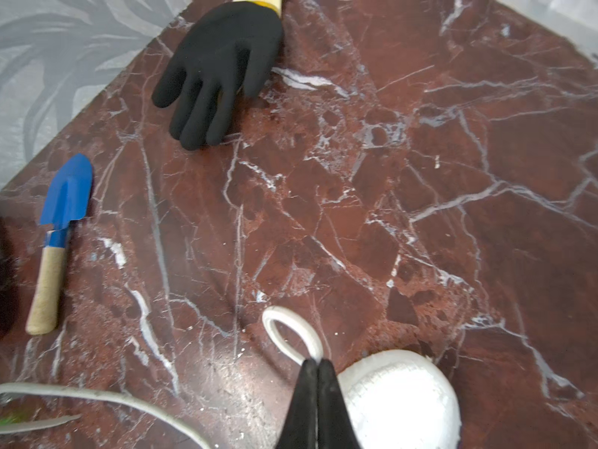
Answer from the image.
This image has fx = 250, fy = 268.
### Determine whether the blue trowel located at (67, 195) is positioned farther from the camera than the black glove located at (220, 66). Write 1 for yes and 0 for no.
1

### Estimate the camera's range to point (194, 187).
30 cm

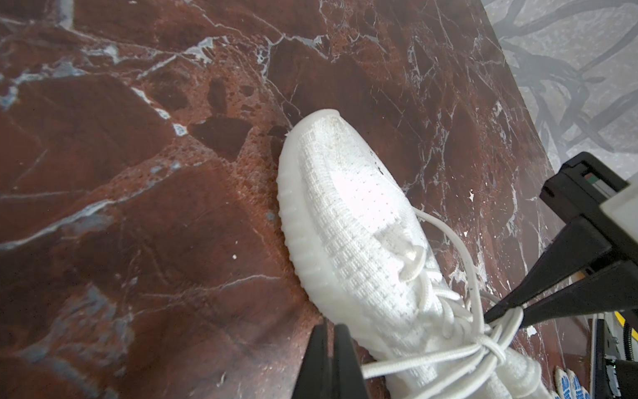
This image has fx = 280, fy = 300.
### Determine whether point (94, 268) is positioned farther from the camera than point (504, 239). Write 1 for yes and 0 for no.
0

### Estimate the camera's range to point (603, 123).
54 cm

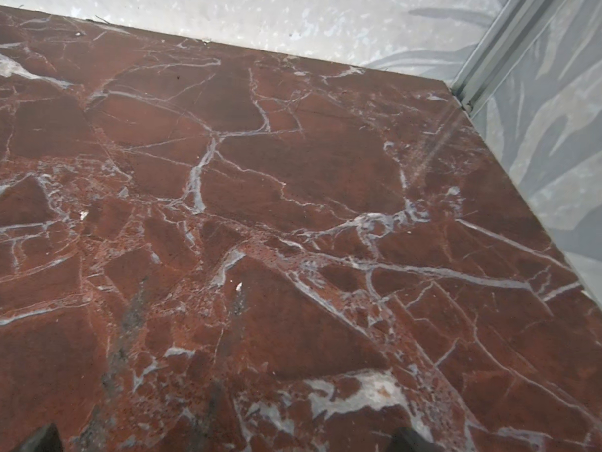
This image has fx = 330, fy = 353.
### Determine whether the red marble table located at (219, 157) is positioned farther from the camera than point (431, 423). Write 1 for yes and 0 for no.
1

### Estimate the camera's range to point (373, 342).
20 cm

